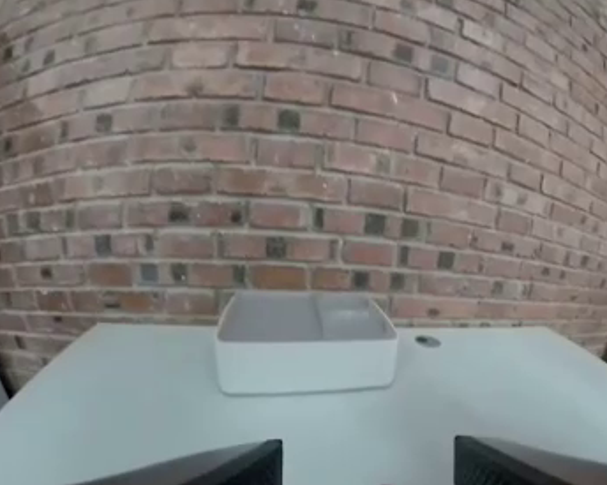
Say the depth of the spot at (489,156).
Options: 5.2 centimeters | 51.9 centimeters | 11.1 centimeters | 24.0 centimeters
51.9 centimeters
Distance from the spot at (532,191) to the spot at (489,156)?
Options: 7.9 centimeters | 16.2 centimeters
16.2 centimeters
The spot at (574,438) is how far from the camera?
Options: 8.6 centimeters | 18.1 centimeters
18.1 centimeters
The spot at (532,191) nearer to the lens than the spot at (352,411)?
Options: Yes | No
No
Estimate the distance from the camera to the spot at (233,311).
Options: 24.7 centimeters | 43.5 centimeters | 76.7 centimeters
43.5 centimeters
Depth of the spot at (322,381) from the viewer?
Options: 62.0 centimeters | 34.1 centimeters | 18.7 centimeters
34.1 centimeters
In three-dimensional space, how far apart are the spot at (352,411) and the spot at (306,404)?
Options: 11.0 centimeters | 6.5 centimeters
6.5 centimeters
Depth reading at the spot at (306,404)?
Options: 18.1 centimeters | 32.3 centimeters
32.3 centimeters
